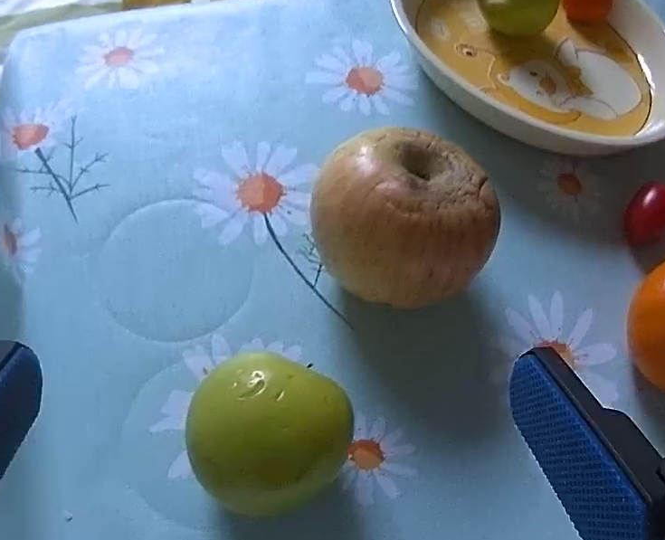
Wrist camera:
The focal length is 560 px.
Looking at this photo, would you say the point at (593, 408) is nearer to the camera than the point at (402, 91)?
Yep.

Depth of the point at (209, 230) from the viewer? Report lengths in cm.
24.6 cm.

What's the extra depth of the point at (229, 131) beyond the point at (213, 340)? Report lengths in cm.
5.2 cm.

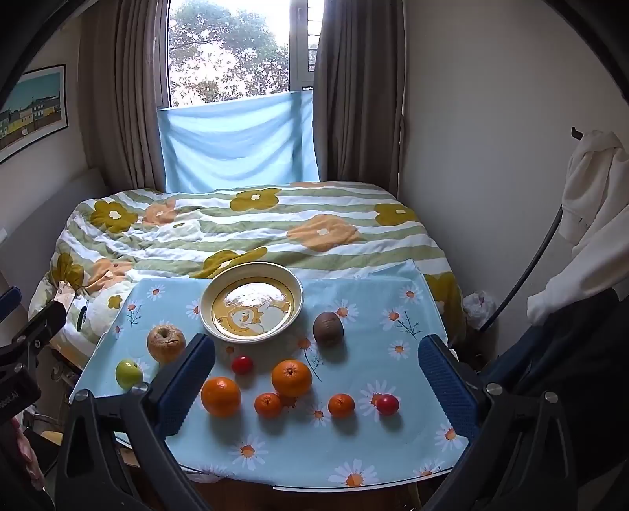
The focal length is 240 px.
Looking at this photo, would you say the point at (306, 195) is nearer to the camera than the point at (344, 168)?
Yep.

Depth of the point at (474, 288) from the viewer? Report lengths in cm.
86.1 cm.

